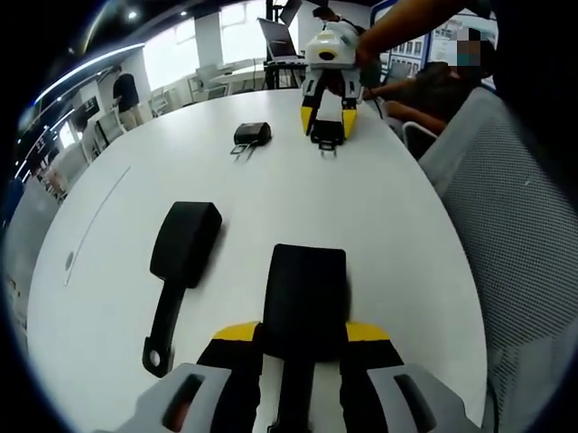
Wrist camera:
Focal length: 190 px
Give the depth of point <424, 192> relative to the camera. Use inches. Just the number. 7.8
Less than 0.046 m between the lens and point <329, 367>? nope
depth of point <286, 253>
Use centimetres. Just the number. 11.9
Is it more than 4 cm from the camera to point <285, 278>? yep
